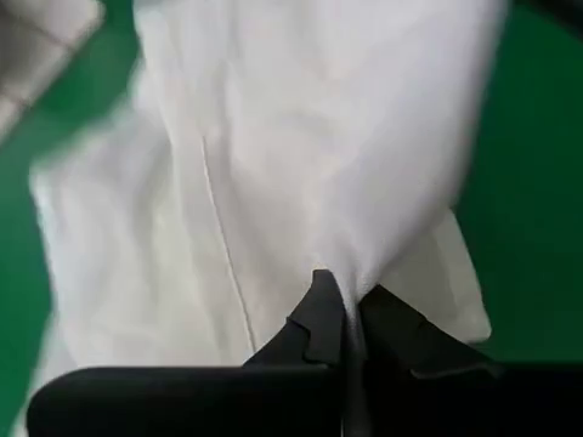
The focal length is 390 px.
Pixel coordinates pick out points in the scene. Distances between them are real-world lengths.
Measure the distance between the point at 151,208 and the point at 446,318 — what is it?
0.170 m

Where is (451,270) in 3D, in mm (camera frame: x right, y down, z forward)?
(81, 26, 195)

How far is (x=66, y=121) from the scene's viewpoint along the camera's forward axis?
28.8cm

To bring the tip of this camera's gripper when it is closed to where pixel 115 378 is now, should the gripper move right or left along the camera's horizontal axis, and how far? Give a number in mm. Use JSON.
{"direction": "left", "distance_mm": 30}

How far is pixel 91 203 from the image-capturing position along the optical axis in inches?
9.38

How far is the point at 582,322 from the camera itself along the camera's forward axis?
17.5cm

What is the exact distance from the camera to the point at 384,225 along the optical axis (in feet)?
0.382

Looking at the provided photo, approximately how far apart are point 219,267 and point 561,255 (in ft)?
0.556

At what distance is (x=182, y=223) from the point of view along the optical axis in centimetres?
21.4

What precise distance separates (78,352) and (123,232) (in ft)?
0.227

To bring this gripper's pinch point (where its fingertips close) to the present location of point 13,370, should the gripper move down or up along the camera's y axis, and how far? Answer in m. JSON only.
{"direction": "down", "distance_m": 0.067}

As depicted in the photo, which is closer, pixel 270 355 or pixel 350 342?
pixel 270 355

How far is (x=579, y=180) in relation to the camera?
0.198 metres

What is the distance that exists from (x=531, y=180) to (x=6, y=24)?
0.385m

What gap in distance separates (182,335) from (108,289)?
0.056m

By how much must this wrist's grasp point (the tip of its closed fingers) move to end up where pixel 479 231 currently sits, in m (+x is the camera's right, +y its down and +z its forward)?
(0.083, -0.014, 0.091)

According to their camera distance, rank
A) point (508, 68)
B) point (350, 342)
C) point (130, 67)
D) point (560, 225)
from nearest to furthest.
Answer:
point (350, 342) → point (560, 225) → point (508, 68) → point (130, 67)

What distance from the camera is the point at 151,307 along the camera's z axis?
212 mm

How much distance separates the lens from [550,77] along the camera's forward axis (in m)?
0.222

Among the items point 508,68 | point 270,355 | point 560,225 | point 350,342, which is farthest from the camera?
point 508,68

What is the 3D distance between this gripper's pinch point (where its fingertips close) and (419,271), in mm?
102

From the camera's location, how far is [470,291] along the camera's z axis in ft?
0.624

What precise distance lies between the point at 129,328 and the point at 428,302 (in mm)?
157

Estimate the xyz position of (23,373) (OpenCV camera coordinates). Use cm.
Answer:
(-15.1, 8.8, 22.4)

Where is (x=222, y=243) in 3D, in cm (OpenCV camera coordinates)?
(-3.4, 1.3, 19.9)

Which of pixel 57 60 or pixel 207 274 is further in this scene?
pixel 57 60

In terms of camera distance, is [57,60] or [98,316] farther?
[57,60]
